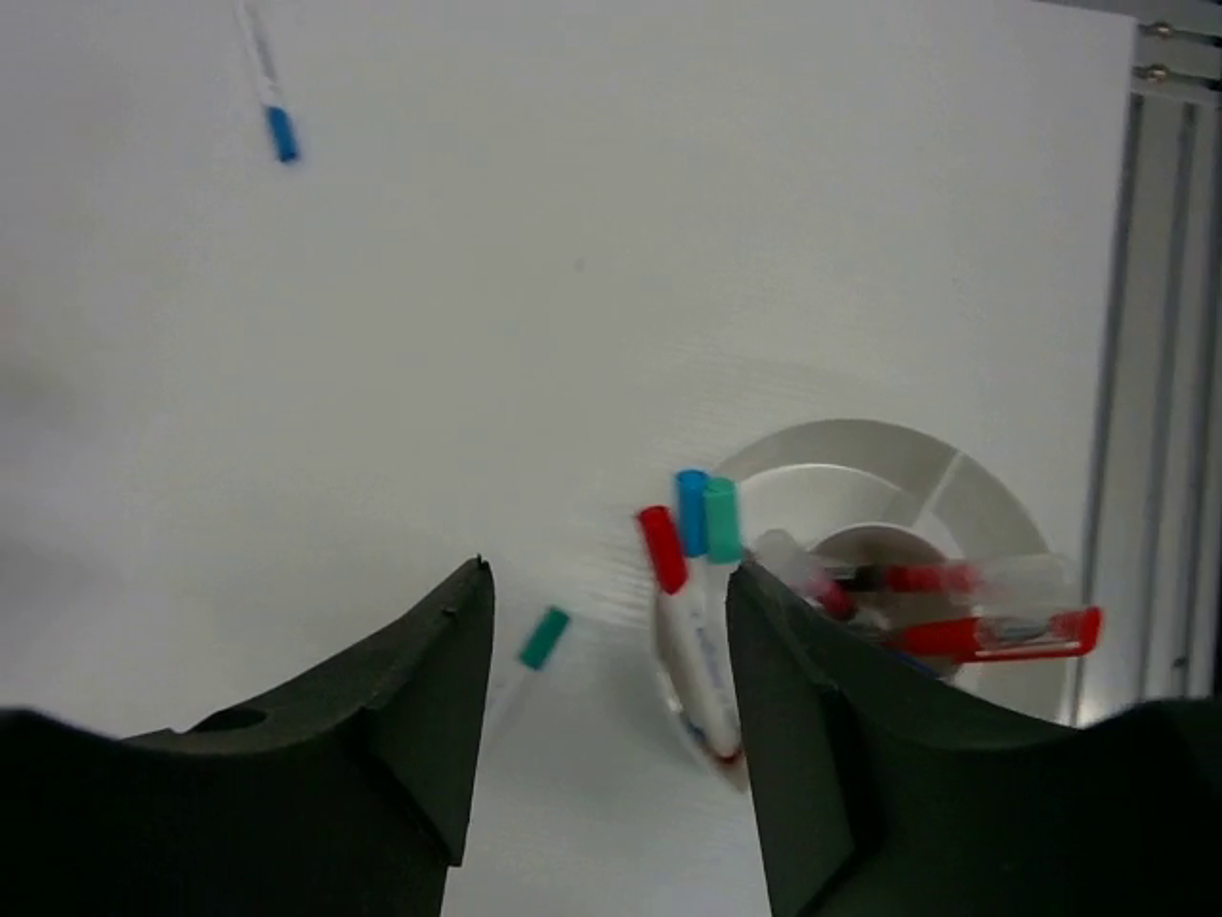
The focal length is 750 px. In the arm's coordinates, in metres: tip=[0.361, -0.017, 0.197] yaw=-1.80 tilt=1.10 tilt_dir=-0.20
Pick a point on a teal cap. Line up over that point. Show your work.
Teal cap: pixel (718, 491)
Where the gripper would land: (643, 623)
Gap right in the picture ≈ 0.029 m
Gap up in the picture ≈ 0.038 m
Picture right, in the arm's axes = (cos(yaw), sin(yaw)) = (cos(-1.80), sin(-1.80)) = (-0.227, -0.974)
Picture up, in the arm's axes = (-sin(yaw), cos(yaw)) = (0.974, -0.227)
Move = gap right × picture right + gap up × picture up = 0.029 × (-0.227, -0.974) + 0.038 × (0.974, -0.227) = (0.030, -0.037) m
Goal = tip + move = (0.361, -0.017) + (0.030, -0.037) = (0.391, -0.054) m
Distance to move = √(0.030² + (-0.037)²) = 0.048 m
Lined up to begin with (within 0.02 m)? 0.048 ≥ 0.02, so no
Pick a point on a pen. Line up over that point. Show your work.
Pen: pixel (270, 94)
Where the gripper would land: (643, 623)
Gap right in the picture ≈ -0.211 m
Gap up in the picture ≈ 0.300 m
Picture right, in the arm's axes = (cos(yaw), sin(yaw)) = (cos(-1.80), sin(-1.80)) = (-0.227, -0.974)
Picture up, in the arm's axes = (-sin(yaw), cos(yaw)) = (0.974, -0.227)
Move = gap right × picture right + gap up × picture up = -0.211 × (-0.227, -0.974) + 0.300 × (0.974, -0.227) = (0.340, 0.137) m
Goal = tip + move = (0.361, -0.017) + (0.340, 0.137) = (0.701, 0.120) m
Distance to move = √(0.340² + 0.137²) = 0.367 m
Lined up to begin with (within 0.02 m)? 0.367 ≥ 0.02, so no
